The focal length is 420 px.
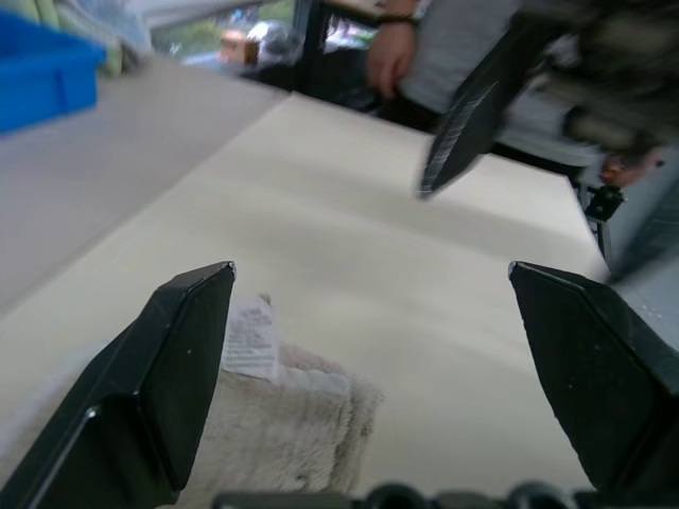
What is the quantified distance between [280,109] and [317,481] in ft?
1.628

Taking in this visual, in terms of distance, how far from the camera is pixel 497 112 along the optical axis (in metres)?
0.145

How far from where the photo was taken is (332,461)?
7.51 inches

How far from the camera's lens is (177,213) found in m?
0.323

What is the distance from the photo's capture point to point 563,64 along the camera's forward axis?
0.458 feet

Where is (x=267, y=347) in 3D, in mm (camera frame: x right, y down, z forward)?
(-39, 51, 234)

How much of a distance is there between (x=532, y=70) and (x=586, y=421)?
0.118 metres

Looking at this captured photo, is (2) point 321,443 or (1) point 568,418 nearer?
(1) point 568,418

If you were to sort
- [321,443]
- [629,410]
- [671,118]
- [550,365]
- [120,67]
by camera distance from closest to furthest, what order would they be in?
[629,410] < [550,365] < [671,118] < [321,443] < [120,67]

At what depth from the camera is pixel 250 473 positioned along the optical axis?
0.179 metres

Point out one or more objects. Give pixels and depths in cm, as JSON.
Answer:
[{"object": "towel", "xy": [285, 425], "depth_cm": 19.9}]

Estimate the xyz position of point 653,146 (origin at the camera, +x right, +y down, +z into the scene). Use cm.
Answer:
(10.6, -3.7, 13.9)

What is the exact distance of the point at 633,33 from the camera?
0.118 m

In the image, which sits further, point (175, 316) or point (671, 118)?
point (671, 118)

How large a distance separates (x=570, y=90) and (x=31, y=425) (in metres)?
0.244

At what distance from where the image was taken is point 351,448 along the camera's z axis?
19.8 cm

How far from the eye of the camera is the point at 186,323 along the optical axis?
0.072m

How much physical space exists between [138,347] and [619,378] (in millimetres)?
76
